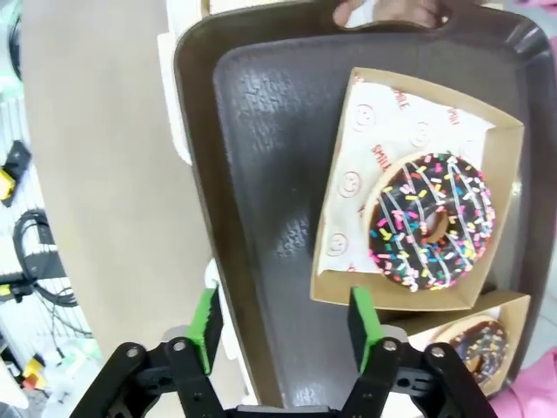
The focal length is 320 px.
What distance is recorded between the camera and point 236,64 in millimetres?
194

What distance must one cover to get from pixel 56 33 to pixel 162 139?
9.90 inches

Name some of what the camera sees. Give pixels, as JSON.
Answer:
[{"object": "sprinkled chocolate donut", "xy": [430, 222]}]

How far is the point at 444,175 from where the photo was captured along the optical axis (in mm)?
175

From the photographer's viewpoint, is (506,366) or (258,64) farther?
(506,366)

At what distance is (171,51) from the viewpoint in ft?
1.06

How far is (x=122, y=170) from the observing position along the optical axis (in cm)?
39.1

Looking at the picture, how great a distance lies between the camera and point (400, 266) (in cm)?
19.1

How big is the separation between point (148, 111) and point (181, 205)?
0.13 meters

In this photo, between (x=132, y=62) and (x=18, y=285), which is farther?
(x=18, y=285)

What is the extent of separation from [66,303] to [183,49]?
27.63 inches

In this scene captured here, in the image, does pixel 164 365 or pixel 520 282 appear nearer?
pixel 164 365

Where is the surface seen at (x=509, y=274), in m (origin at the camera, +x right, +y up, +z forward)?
(0.222, -0.055, 0.243)

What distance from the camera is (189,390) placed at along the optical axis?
0.251 feet

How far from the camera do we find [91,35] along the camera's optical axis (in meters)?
0.33

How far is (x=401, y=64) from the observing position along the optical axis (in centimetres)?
19.3

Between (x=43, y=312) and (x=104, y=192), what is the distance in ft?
1.65

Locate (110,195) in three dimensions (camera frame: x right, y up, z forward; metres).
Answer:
(-0.238, 0.031, 0.401)
